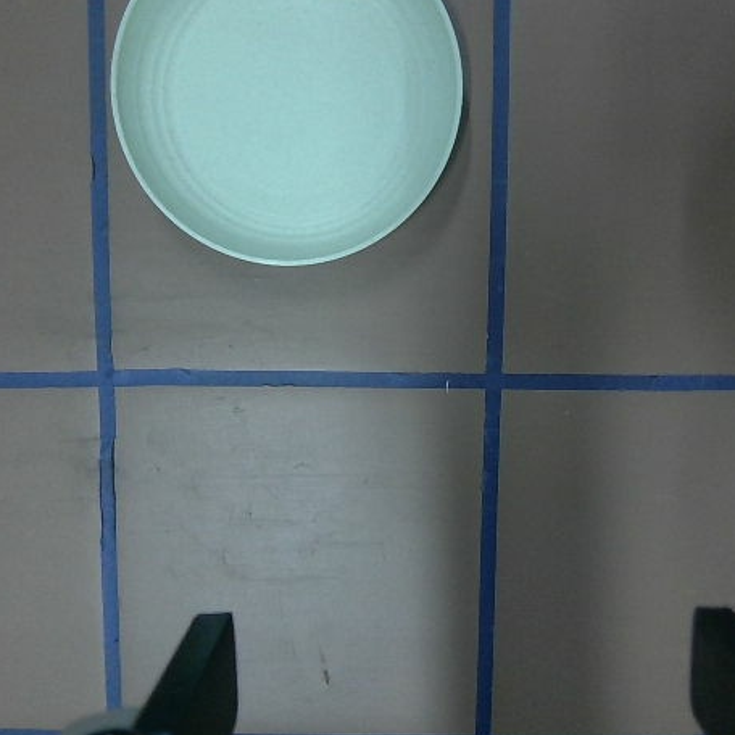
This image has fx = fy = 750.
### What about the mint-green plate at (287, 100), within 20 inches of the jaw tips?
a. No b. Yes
b

